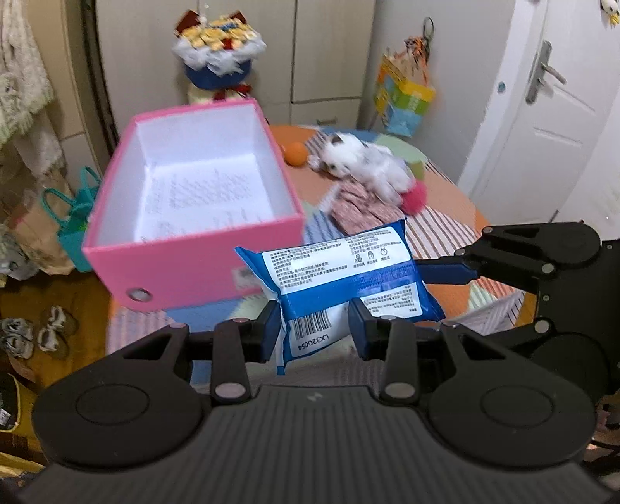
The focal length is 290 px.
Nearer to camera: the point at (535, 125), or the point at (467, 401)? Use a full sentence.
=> Measured from the camera, the closer of the point at (535, 125) and the point at (467, 401) is the point at (467, 401).
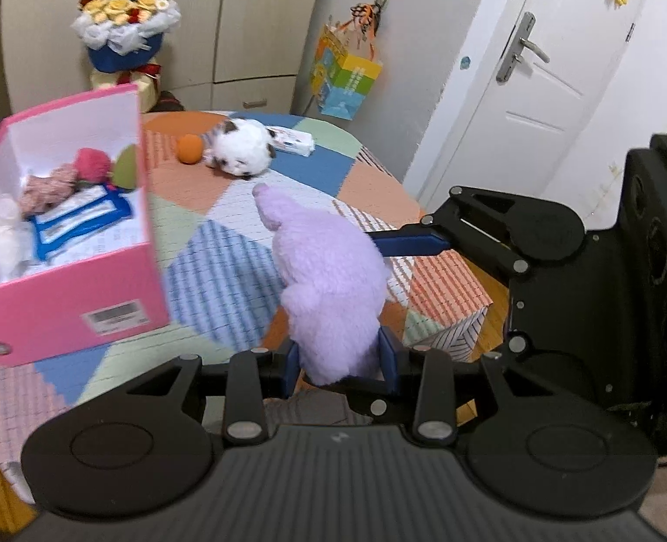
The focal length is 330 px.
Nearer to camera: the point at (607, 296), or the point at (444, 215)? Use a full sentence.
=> Measured from the camera, the closer of the point at (607, 296) and the point at (444, 215) is the point at (607, 296).
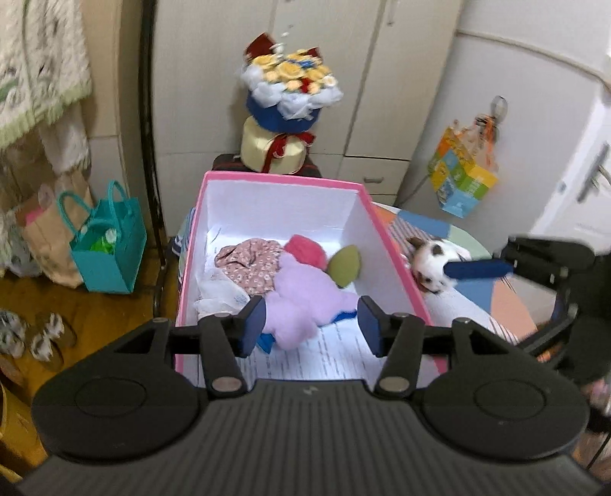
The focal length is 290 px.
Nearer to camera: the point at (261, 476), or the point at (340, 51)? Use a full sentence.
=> Measured from the camera, the closer of the point at (261, 476) and the point at (340, 51) is the point at (261, 476).
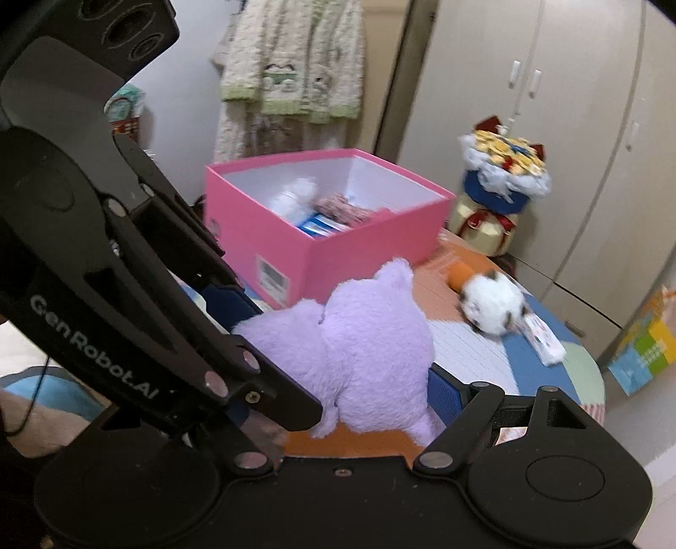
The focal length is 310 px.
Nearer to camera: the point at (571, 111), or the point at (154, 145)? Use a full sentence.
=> Measured from the camera, the closer of the point at (571, 111) and the point at (154, 145) is the point at (571, 111).
